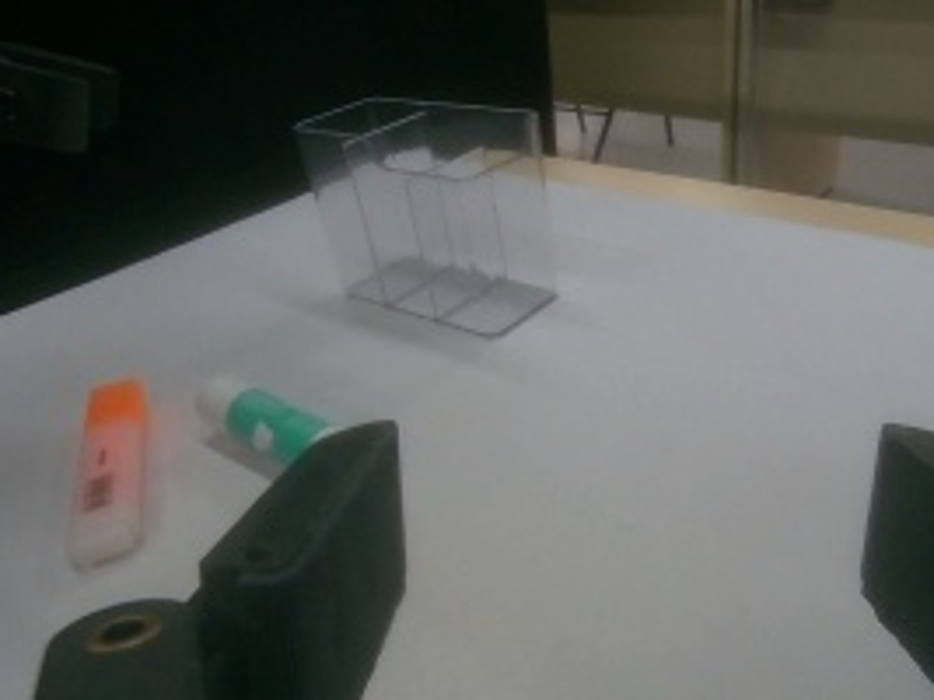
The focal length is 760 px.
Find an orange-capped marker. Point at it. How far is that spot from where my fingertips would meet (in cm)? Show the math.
Where the fingertips would meet: at (626, 464), depth ~ 11.2 cm
Orange-capped marker: at (110, 467), depth ~ 31.8 cm
Ahead = object depth - fingertip depth = 31.8 - 11.2 = 20.6 cm
Right of the fingertips ~ -20.0 cm
Down from the fingertips ~ 1.3 cm
Distance = sqrt(ahead**2 + right**2 + down**2) = sqrt(20.6**2 + (-20.0)**2 + 1.3**2) = 28.7 cm
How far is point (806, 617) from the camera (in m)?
0.240
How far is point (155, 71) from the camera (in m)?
0.948
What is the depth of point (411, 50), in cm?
127.3
